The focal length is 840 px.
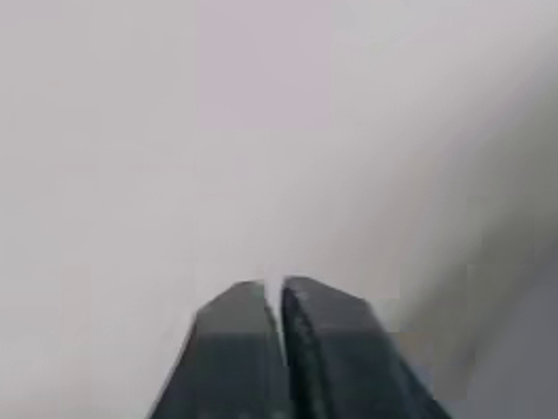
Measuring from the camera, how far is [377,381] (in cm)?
7.2

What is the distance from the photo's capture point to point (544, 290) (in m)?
0.202

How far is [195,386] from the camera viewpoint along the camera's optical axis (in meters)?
0.072

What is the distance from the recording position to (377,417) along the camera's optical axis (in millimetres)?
69

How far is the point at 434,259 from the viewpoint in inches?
8.24

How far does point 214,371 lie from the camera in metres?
0.073

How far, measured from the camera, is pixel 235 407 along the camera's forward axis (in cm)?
6.9

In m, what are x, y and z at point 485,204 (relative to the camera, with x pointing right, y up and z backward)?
(0.052, 0.001, -0.221)

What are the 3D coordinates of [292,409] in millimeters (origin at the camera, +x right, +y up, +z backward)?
(1, -17, -72)

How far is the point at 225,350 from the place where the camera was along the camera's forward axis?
0.076 meters

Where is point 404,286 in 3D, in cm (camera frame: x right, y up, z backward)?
(3.0, -1.8, -20.4)

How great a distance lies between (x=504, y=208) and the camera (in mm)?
219
